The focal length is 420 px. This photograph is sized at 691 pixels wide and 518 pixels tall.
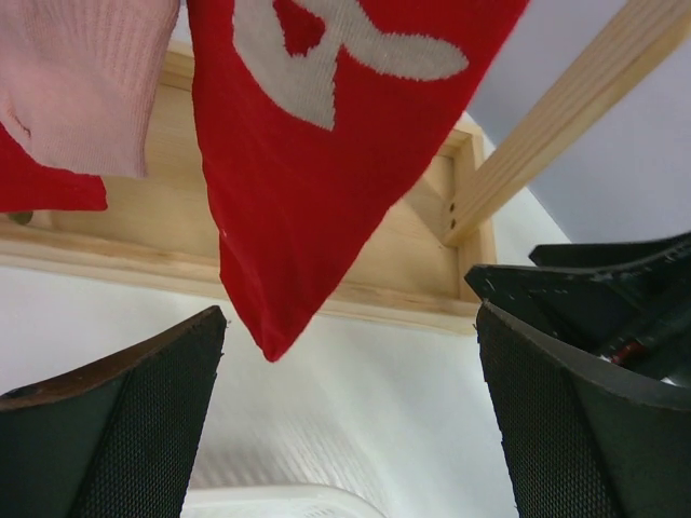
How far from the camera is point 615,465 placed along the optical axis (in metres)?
0.072

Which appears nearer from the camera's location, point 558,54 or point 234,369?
point 234,369

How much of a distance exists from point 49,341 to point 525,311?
1.099ft

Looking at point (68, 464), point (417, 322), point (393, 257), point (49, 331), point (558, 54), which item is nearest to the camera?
point (68, 464)

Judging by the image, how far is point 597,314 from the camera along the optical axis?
0.193 m

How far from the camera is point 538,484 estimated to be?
0.333 feet

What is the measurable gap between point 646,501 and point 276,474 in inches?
11.96

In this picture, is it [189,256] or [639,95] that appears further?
[639,95]

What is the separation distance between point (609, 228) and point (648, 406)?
556 millimetres

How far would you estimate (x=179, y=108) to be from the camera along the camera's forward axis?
1.413 feet

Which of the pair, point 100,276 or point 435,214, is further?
point 435,214

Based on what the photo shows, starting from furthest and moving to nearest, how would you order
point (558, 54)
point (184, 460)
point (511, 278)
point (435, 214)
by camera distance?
point (558, 54)
point (435, 214)
point (511, 278)
point (184, 460)

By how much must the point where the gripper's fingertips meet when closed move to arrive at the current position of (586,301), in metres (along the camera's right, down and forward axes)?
(0.112, 0.000, 0.047)

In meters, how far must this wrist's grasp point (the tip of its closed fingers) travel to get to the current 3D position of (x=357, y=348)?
0.243

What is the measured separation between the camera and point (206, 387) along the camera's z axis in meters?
0.132

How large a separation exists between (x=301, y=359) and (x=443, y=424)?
140 millimetres

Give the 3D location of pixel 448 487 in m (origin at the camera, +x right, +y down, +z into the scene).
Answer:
(0.082, 0.192, 0.357)

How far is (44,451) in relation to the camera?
0.063 meters

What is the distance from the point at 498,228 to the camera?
0.497m

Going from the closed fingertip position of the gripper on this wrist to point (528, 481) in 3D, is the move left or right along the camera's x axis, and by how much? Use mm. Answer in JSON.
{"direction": "right", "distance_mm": 47}

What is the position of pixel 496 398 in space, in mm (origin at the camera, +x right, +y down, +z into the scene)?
(45, 43, 131)

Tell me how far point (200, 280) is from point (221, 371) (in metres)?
0.077

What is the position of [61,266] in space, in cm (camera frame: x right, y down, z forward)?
(-22.4, 0.4, 32.3)

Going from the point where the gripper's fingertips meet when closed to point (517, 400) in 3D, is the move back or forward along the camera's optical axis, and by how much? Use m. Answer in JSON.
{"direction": "back", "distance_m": 0.035}

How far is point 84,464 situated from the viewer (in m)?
0.073

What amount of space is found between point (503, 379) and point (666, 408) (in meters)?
0.062

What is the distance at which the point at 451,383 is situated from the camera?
1.303ft
